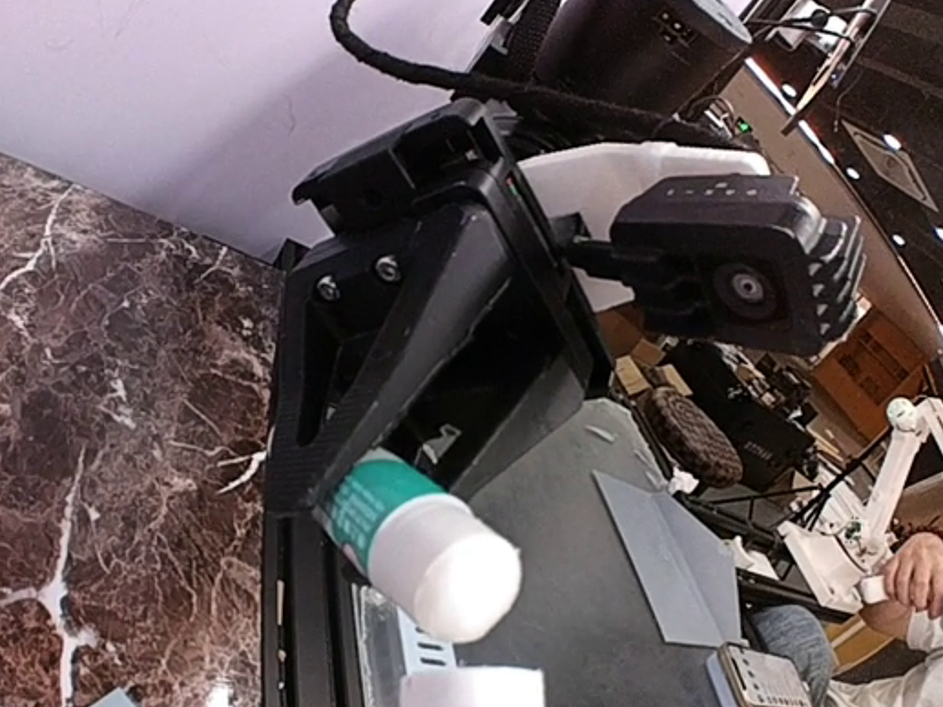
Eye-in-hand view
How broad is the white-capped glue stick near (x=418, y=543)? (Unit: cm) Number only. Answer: 2
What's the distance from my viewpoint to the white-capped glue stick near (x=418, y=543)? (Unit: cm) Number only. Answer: 10
